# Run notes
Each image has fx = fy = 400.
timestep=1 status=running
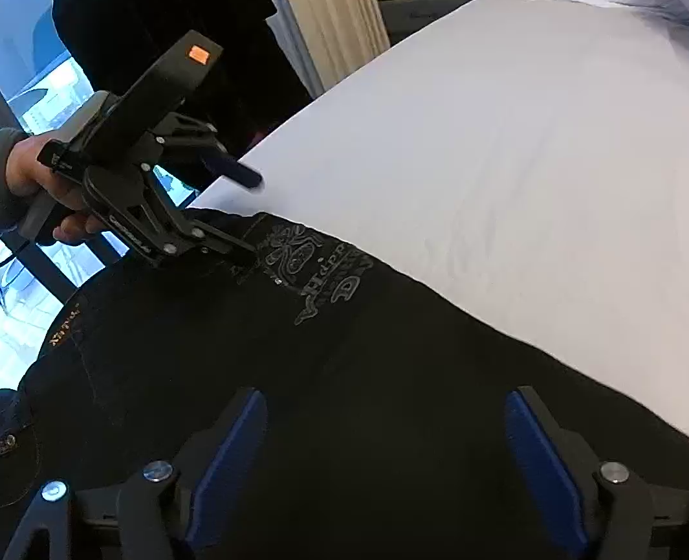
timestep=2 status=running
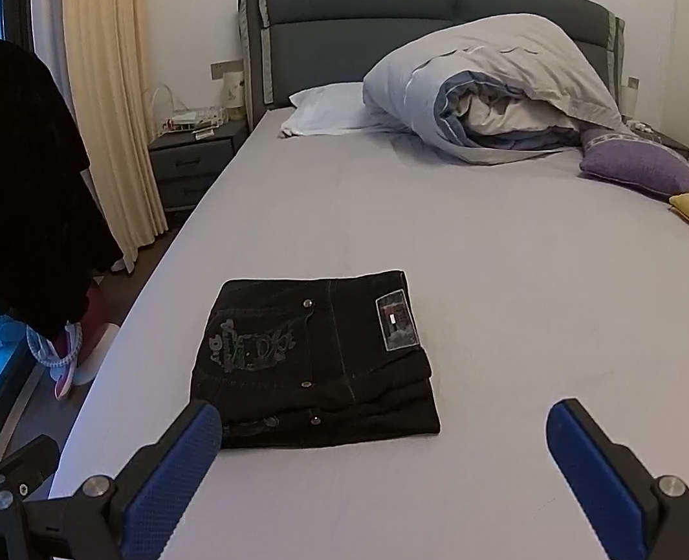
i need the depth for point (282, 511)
29.9 centimeters
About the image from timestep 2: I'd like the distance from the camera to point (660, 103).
173.3 centimeters
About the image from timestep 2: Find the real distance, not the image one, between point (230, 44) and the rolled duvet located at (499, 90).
134.9 centimeters
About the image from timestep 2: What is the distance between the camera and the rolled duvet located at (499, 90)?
94.4 centimeters
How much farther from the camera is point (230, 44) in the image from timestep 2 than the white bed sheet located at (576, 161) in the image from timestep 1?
139.1 centimeters
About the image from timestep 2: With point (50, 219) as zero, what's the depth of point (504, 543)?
-54.6 centimeters
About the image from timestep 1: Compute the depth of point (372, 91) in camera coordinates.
40.9 centimeters
